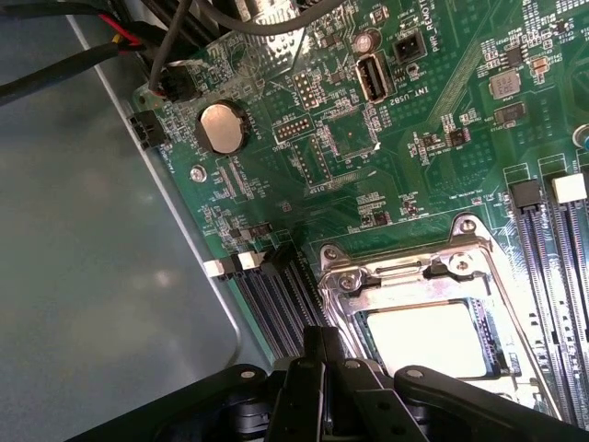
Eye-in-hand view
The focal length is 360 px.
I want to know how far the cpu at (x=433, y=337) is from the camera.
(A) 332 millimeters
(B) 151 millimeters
B
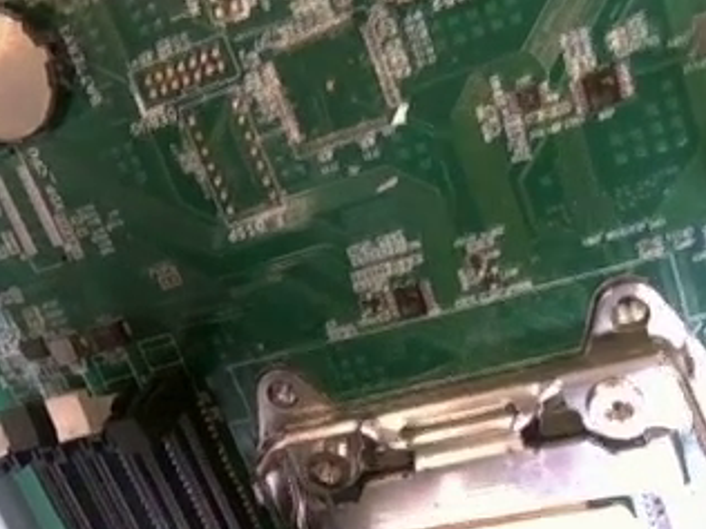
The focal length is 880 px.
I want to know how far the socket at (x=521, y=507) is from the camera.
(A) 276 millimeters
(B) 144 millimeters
B
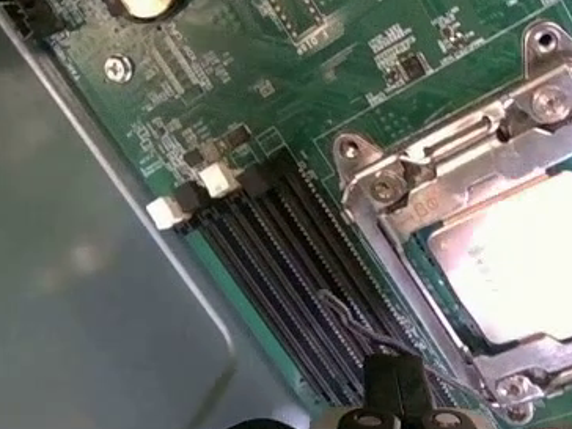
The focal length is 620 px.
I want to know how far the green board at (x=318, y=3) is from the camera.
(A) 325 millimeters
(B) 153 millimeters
B
